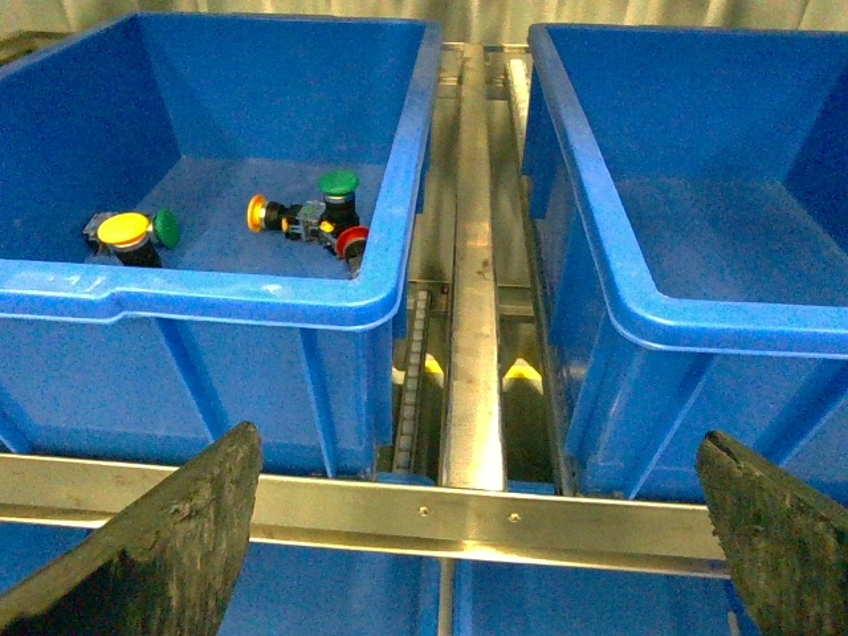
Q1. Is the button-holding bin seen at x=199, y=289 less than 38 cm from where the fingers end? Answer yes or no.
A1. Yes

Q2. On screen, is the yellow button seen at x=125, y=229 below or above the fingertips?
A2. Above

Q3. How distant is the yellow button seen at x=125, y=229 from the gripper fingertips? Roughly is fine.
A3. 45 cm

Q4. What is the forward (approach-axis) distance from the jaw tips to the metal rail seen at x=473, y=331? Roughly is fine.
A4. 26 cm

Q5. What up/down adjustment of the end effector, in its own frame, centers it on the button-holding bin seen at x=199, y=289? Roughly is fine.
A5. 3 cm down

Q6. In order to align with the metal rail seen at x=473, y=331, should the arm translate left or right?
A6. Right

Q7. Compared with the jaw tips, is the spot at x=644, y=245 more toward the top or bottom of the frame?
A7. Top

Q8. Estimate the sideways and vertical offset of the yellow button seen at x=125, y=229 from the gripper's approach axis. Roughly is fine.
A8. 26 cm left / 8 cm down

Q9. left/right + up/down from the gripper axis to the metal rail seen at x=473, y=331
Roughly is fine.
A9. 3 cm right / 13 cm down

